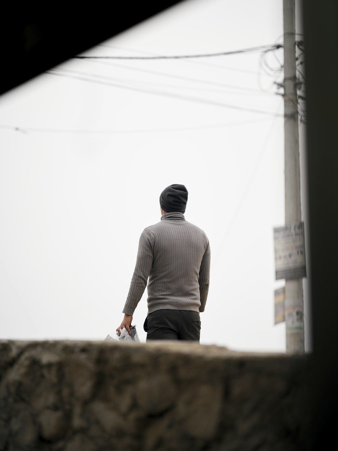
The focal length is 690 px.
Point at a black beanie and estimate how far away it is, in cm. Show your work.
Pixel: (174, 198)
Endpoints: (162, 209), (186, 187)
Size in pixels = sqrt((186 - 162)^2 + (209 - 187)^2) = 33 px
True size ≈ 22.3 cm
Depth = focal length * true size / size in pixels = 690 * 22.3 / 33 = 466.3 cm
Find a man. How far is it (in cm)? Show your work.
Pixel: (171, 272)
Endpoints: (166, 338), (177, 185)
Size in pixels = sqrt((177 - 166)^2 + (338 - 185)^2) = 153 px
True size ≈ 103.4 cm
Depth = focal length * true size / size in pixels = 690 * 103.4 / 153 = 466.3 cm
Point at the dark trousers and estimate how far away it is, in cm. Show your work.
Pixel: (173, 325)
Endpoints: (143, 324), (200, 325)
Size in pixels = sqrt((200 - 143)^2 + (325 - 324)^2) = 57 px
True size ≈ 37.3 cm
Depth = focal length * true size / size in pixels = 690 * 37.3 / 57 = 451.5 cm
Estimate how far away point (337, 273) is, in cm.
272.0
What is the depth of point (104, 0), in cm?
385.0
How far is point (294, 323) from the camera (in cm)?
614.7
